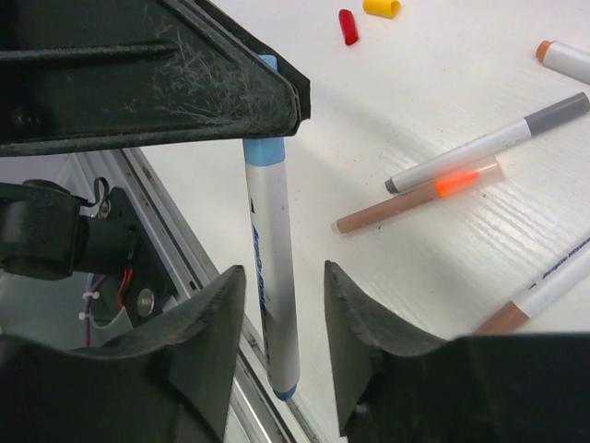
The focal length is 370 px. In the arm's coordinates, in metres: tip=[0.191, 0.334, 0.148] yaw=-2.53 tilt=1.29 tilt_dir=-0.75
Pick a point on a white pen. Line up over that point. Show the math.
White pen: at (263, 152)
Where the gripper would land: (396, 302)
Gap right in the image ≈ 0.029 m (measured in the arm's xy plane; from this camera angle, the point appears left of the landing spot)
Gap up in the image ≈ 0.022 m
Image right, in the arm's axes = (cos(yaw), sin(yaw)) = (cos(-2.53), sin(-2.53)) = (-0.819, -0.574)
Image up, in the arm's axes = (-sin(yaw), cos(yaw)) = (0.574, -0.819)
Move = gap right × image right + gap up × image up = 0.029 × (-0.819, -0.574) + 0.022 × (0.574, -0.819) = (-0.011, -0.035) m
Goal = tip + move = (0.191, 0.334) + (-0.011, -0.035) = (0.180, 0.299) m
Length of the move = √((-0.011)² + (-0.035)²) = 0.037 m
Lined up before moving (within 0.02 m)? 0.037 ≥ 0.02, so no
